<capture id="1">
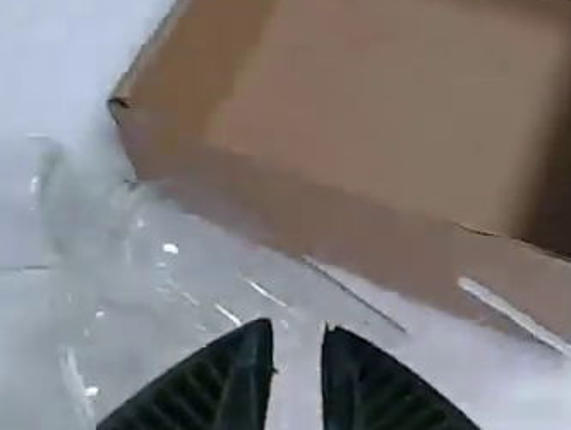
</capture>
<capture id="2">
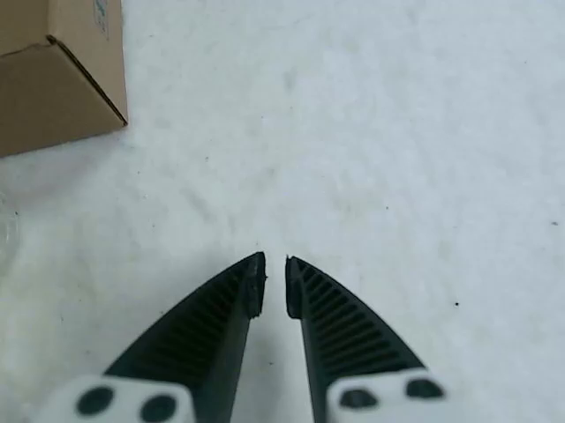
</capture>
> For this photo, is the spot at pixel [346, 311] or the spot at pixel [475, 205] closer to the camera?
spot at pixel [346, 311]
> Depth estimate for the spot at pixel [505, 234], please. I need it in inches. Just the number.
6.2
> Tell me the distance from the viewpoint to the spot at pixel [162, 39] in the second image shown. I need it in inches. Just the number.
7.9
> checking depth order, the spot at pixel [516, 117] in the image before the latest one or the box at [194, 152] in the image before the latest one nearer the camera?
box at [194, 152] in the image before the latest one
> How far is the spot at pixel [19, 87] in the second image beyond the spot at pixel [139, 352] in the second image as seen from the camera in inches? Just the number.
2.0
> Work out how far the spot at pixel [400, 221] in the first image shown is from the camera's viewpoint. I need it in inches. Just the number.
10.0
